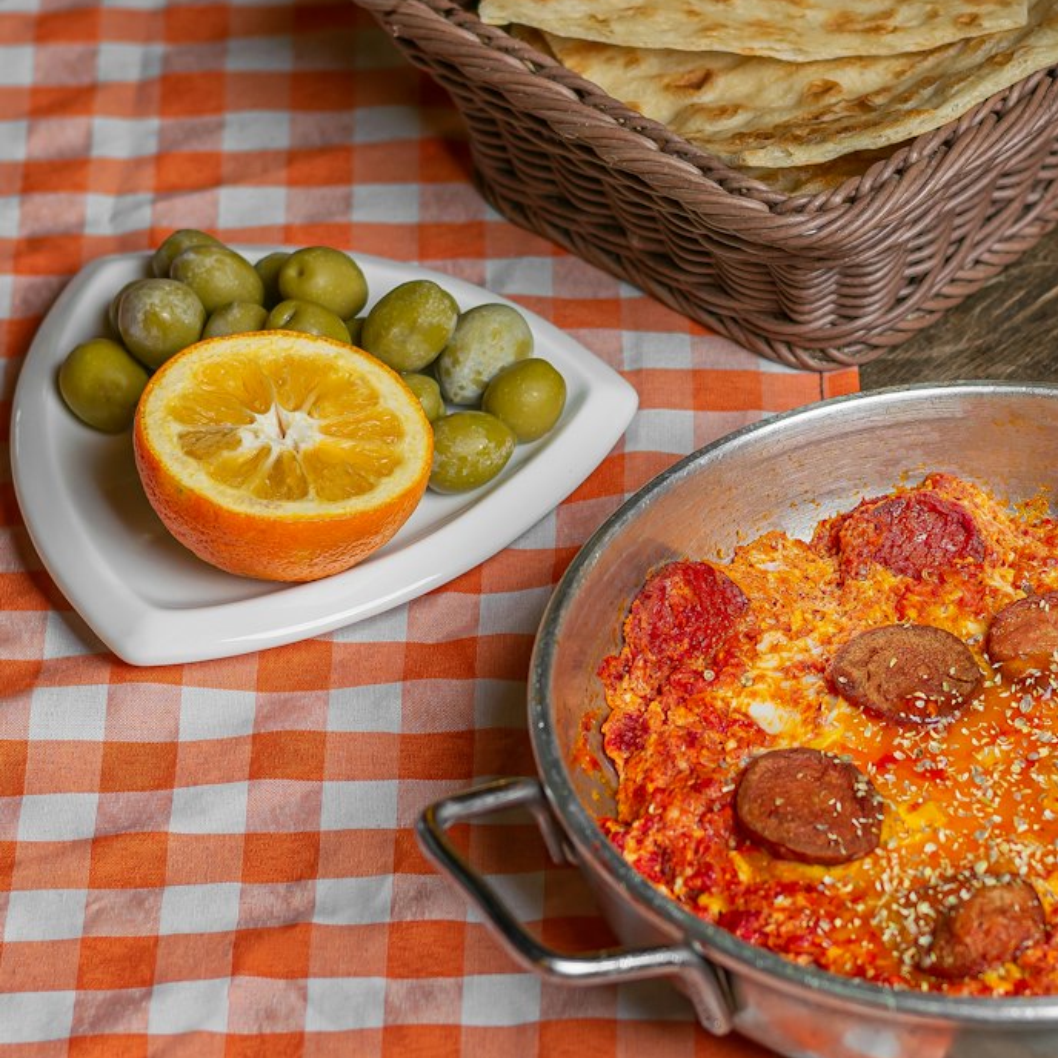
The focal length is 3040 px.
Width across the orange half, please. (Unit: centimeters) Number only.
7.5

